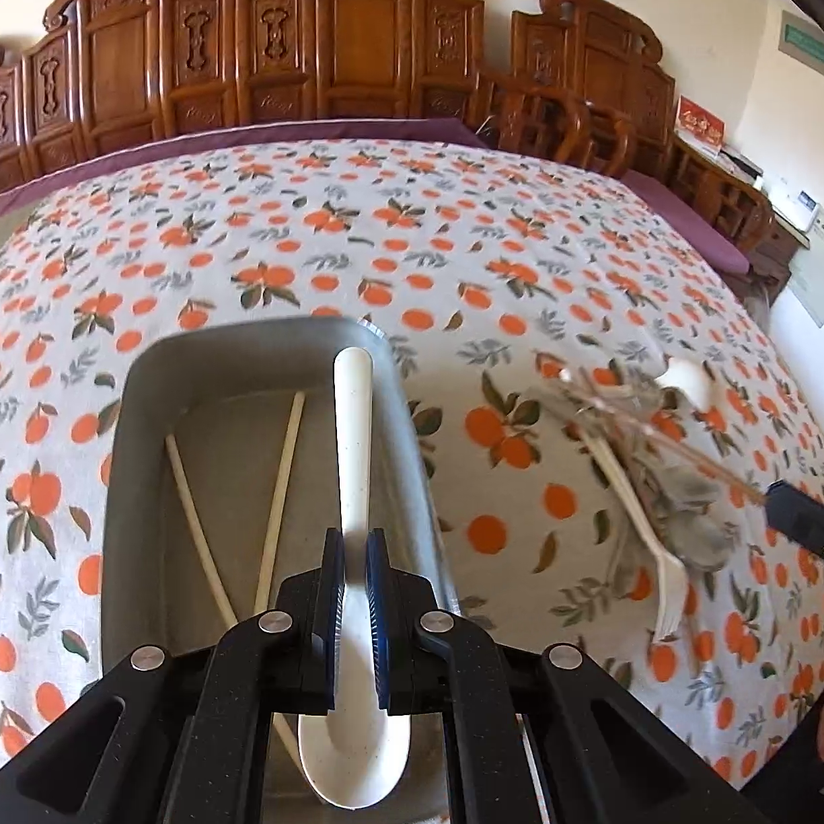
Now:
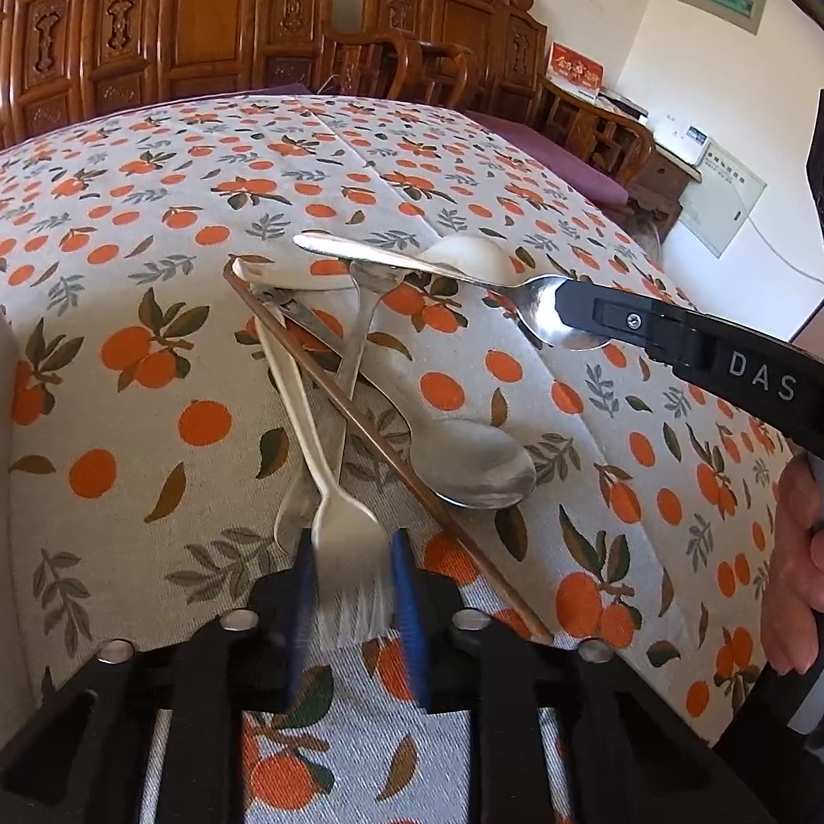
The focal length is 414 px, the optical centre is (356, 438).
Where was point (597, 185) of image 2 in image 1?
[725, 256]
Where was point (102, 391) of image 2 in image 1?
[478, 465]
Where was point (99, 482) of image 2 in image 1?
[494, 542]
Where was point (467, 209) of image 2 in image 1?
[667, 318]
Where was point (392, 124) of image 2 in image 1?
[585, 203]
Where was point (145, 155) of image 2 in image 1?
[392, 203]
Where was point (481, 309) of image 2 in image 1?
[692, 422]
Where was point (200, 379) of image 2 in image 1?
[550, 465]
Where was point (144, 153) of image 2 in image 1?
[389, 200]
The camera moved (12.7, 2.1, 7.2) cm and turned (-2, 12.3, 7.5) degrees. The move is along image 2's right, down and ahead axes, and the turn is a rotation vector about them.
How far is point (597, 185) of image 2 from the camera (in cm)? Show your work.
In image 1: (725, 256)
Lens distortion: too large to triangulate
Depth by eye ≈ 79.6 cm
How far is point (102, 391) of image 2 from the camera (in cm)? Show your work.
In image 1: (478, 465)
Lens distortion: too large to triangulate
Depth by eye ≈ 15.2 cm
